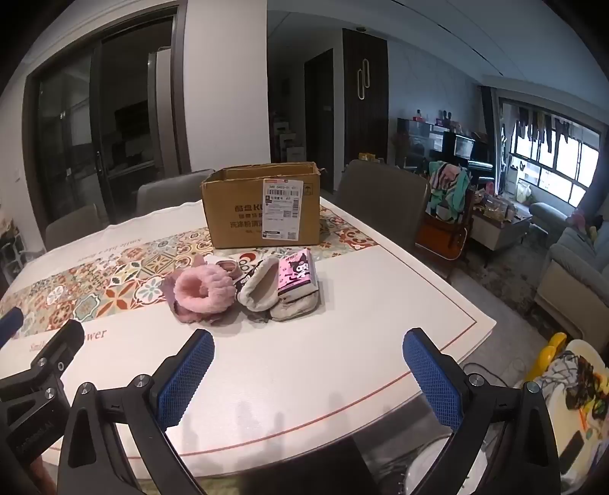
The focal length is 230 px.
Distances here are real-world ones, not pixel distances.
Operator: Between point (302, 439) and point (445, 225), what's the distance?
Robot: about 1.542m
Operator: Camera-wise, point (297, 296) or point (463, 377), which is closer?
Robot: point (463, 377)
Operator: Depth of point (365, 86) from the viewer?
Robot: about 2.133m
Operator: how far between point (303, 317) and point (463, 377)
Robot: about 0.267m
Operator: the depth at point (303, 317)?
Robot: about 0.321m
Operator: Given 3m, is point (445, 225) nearer the camera than that? (Y/N)
Robot: Y
Operator: How far is point (368, 99) from me, looking through this camera?
Robot: about 2.279m
